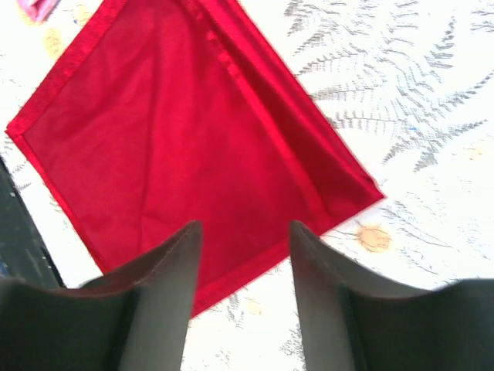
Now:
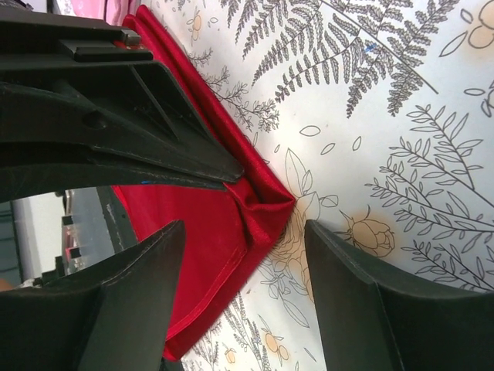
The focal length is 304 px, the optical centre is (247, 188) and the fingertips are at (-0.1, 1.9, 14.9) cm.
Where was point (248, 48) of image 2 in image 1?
[306, 71]
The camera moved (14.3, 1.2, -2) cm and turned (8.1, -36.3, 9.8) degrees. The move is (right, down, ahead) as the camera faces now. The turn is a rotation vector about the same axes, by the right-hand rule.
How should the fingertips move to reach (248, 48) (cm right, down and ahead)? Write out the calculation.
Match in image 1: (306, 71)
Lens distortion: small
Corrected for the turn = (306, 71) rotated by (-8.1, 36.3, -9.8) degrees = (532, 53)
Shift in x = 532 - 248 = 284 px
Pixels from centre = 532 - 247 = 285 px
Depth = (focal length * move right - pixels from centre * move ahead) / shift = (304 * 14.3 - 285 * (-2)) / 284 = (4347.2 - (-570)) / 284 = 4917.2 / 284 = 17.3 cm
Right of the camera = (x - centre x) * depth / focal length = (248 - 247) * 17.3 / 304 = 0.1 cm
Down from the camera = (y - centre y) * depth / focal length = (48 - 188) * 17.3 / 304 = -8.0 cm
Offset = (right, down, depth) - fingertips = (0.1, -8.0, 17.3) - (-0.1, 1.9, 14.9) = (0.2, -9.9, 2.4) cm
Between the fingers? no
